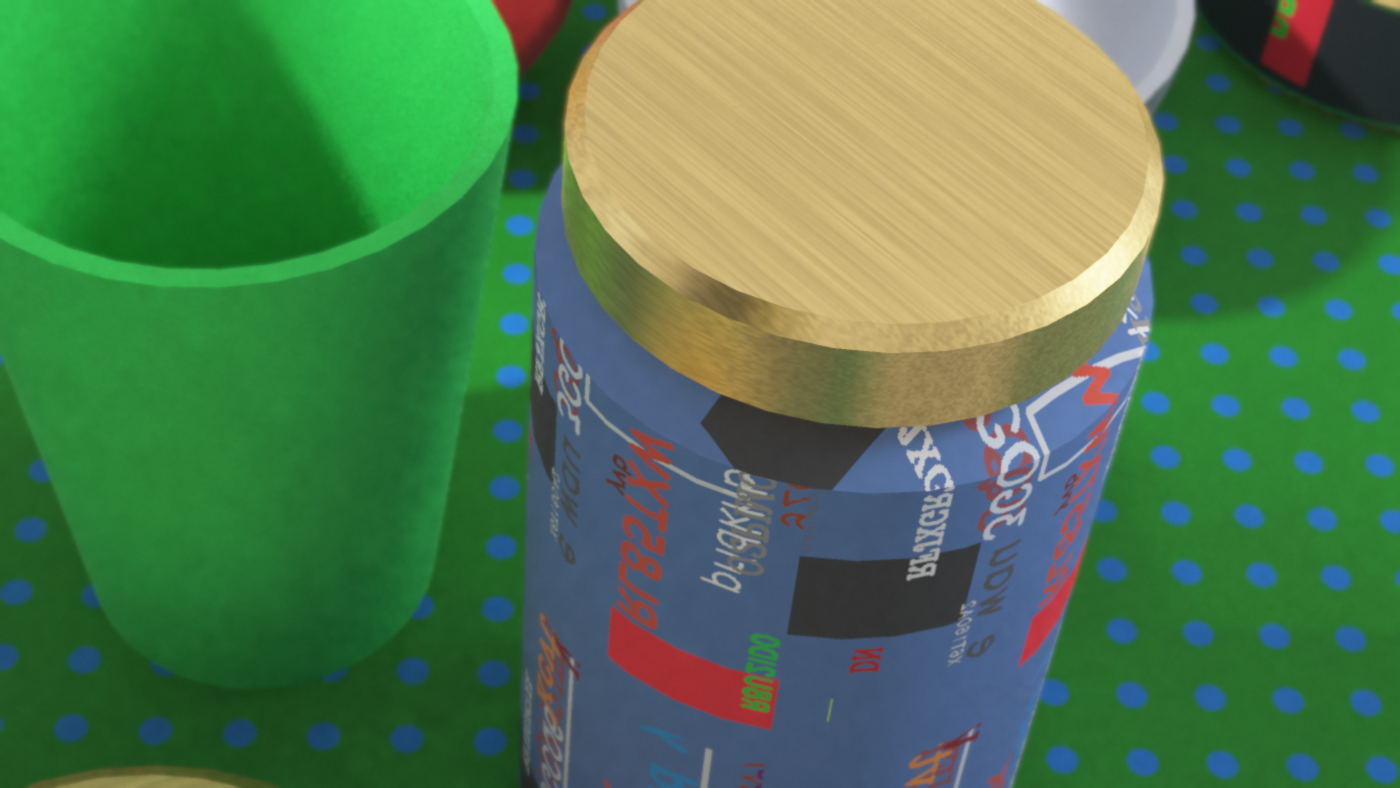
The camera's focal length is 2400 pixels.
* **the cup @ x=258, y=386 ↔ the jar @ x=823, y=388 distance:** 8.9 cm
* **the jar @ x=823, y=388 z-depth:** 23.8 cm
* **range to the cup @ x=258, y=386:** 29.6 cm
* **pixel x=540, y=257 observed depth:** 26.4 cm
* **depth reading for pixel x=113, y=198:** 34.8 cm
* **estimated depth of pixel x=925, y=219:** 24.3 cm
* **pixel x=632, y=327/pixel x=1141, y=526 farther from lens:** pixel x=1141, y=526
